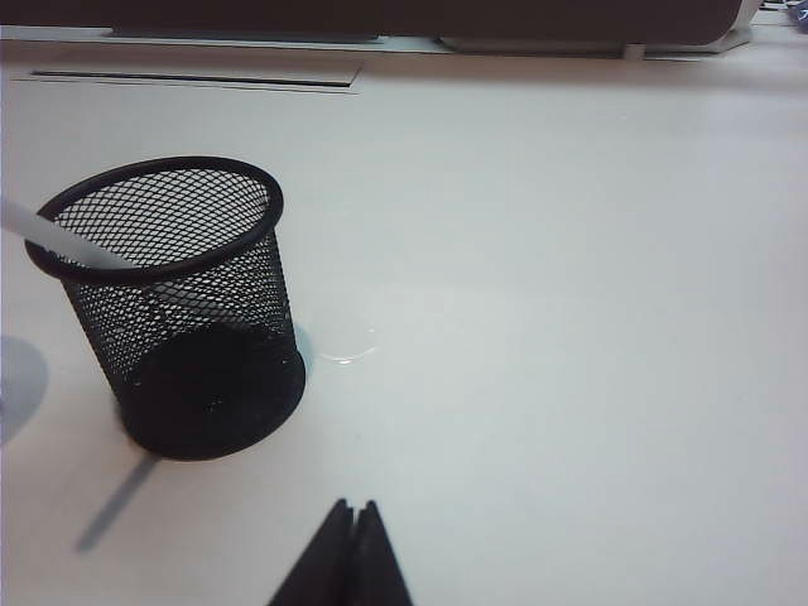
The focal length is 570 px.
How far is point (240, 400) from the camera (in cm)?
24.4
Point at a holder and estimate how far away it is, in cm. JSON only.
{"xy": [177, 316], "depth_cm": 20.8}
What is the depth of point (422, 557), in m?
0.21
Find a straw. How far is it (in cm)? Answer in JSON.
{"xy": [49, 241], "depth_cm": 16.8}
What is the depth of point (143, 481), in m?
0.24
